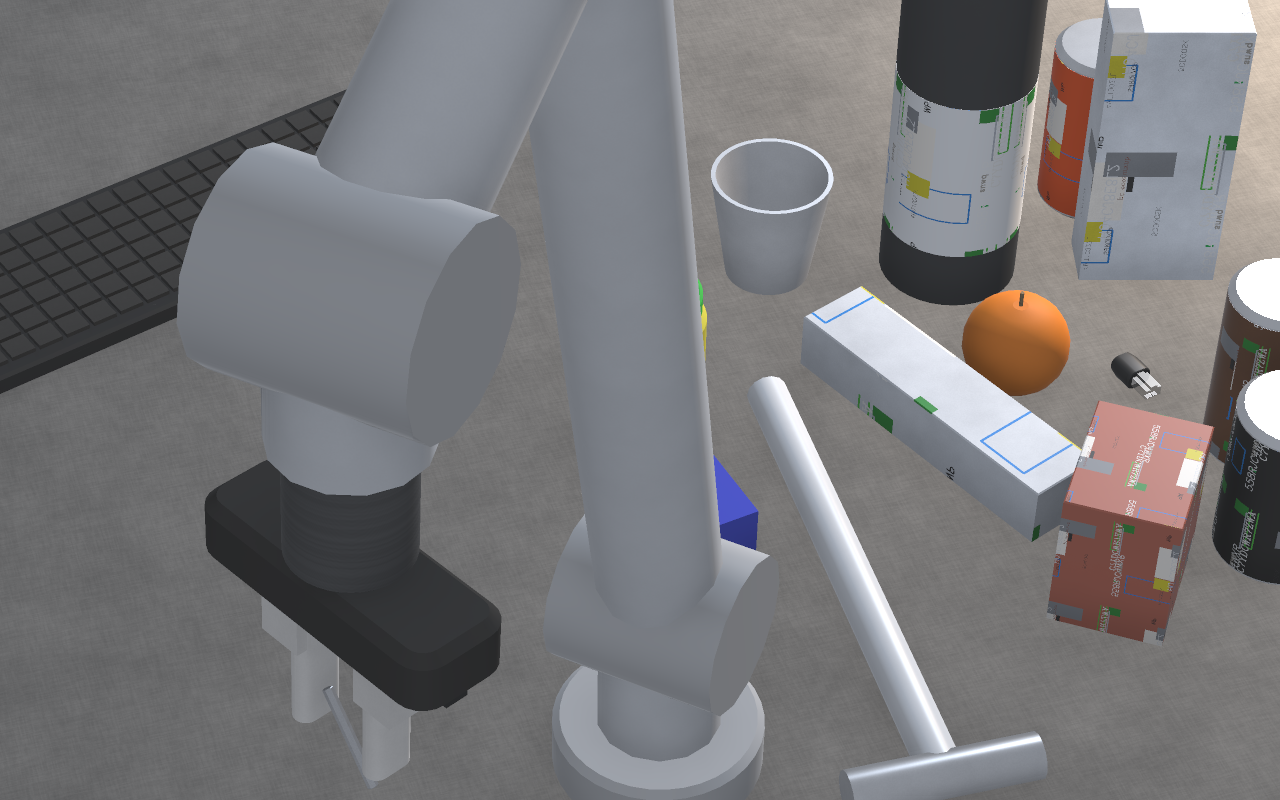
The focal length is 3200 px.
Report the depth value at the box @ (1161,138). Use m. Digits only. 1.99
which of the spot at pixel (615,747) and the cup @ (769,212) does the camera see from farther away cup @ (769,212)
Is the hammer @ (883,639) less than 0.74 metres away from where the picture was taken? No
